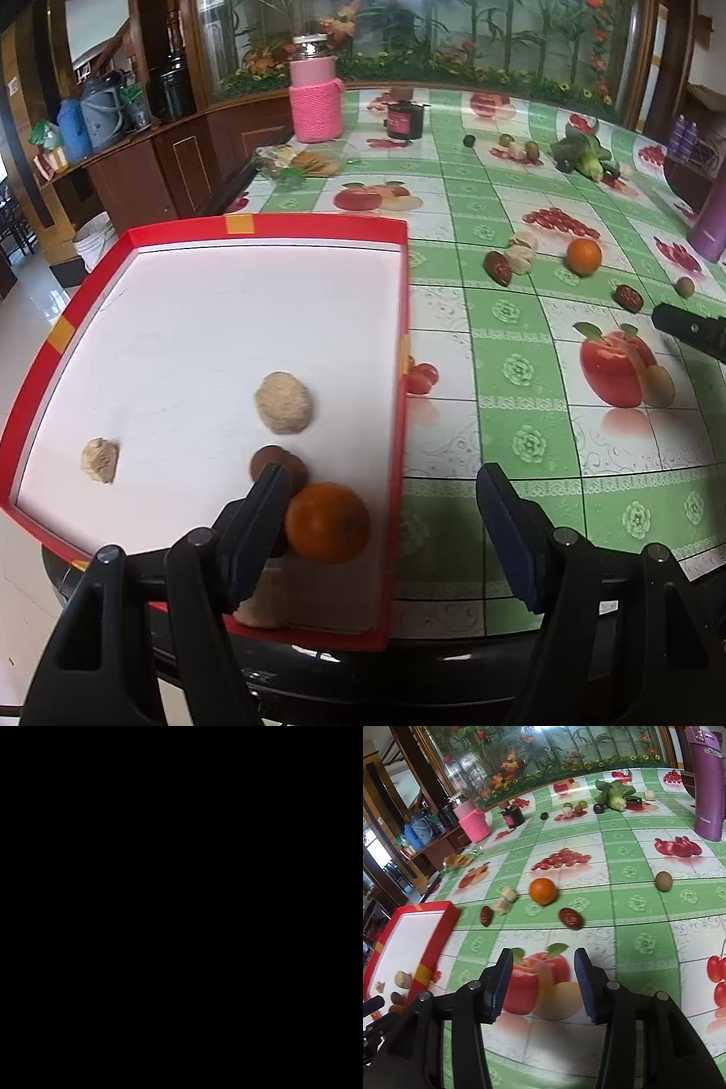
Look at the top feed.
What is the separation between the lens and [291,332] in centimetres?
21.1

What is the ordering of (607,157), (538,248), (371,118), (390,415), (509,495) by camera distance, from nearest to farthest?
(509,495) → (390,415) → (538,248) → (607,157) → (371,118)

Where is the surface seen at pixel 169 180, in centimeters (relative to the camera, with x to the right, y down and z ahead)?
(-82.5, -77.3, 113.9)

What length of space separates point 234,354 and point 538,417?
0.184 m

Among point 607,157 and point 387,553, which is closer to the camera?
point 387,553

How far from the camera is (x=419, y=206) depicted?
313mm

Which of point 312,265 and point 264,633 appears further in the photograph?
point 312,265

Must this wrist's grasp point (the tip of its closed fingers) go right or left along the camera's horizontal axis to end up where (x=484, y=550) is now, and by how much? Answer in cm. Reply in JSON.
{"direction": "right", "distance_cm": 4.9}

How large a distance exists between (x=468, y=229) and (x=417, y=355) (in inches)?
6.16

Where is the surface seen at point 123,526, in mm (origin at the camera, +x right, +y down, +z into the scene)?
(-130, 84, 136)

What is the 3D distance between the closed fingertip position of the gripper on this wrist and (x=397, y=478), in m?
0.012

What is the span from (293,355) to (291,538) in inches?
4.30

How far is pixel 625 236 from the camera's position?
295 mm

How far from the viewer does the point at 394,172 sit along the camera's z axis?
0.366 m

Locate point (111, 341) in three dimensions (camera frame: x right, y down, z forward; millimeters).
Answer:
(-190, -18, 209)

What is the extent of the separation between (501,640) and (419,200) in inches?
14.16

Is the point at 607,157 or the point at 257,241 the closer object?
the point at 257,241

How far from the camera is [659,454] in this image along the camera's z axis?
15.1 centimetres

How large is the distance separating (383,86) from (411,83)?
0.117 meters

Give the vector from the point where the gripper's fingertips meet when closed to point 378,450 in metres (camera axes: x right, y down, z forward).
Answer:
(0.000, 0.003, 0.037)

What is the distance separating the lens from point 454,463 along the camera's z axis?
16.3 centimetres

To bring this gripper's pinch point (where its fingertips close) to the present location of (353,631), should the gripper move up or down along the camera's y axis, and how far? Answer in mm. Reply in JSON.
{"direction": "down", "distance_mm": 73}

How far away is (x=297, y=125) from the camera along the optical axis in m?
0.438

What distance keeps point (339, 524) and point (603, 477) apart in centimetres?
14.6

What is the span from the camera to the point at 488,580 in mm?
128

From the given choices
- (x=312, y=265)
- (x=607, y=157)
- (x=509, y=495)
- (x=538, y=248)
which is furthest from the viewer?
(x=607, y=157)

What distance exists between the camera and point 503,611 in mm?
117
